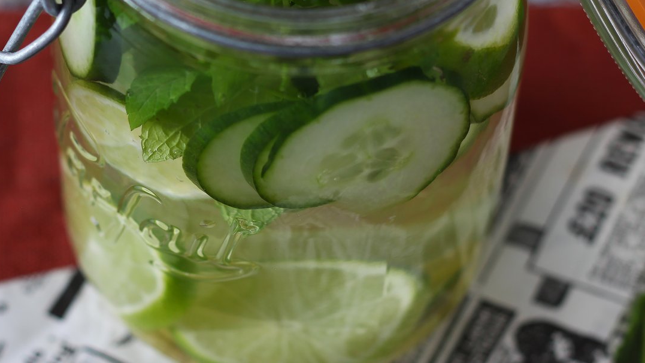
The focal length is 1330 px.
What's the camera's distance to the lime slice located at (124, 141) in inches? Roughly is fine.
12 inches.
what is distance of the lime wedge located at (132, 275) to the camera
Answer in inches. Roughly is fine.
13 inches.
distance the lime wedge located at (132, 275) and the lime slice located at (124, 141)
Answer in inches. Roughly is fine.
2 inches.
